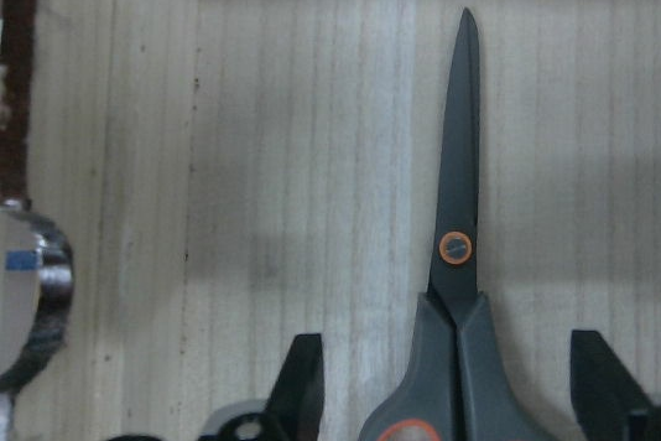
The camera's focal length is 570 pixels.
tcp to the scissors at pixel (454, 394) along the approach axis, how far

0.8 in.

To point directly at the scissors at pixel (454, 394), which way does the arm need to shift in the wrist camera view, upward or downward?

Down.

